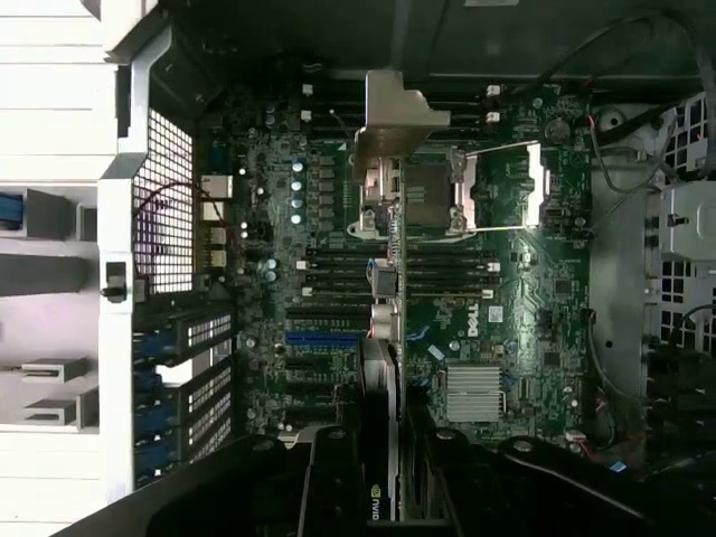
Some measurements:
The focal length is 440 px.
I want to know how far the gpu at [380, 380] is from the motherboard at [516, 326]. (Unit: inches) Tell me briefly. Close to 9.5 in.
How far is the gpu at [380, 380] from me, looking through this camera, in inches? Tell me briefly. Estimated at 5.6 in.
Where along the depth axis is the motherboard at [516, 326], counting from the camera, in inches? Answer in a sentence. It's roughly 13.9 in from the lens.
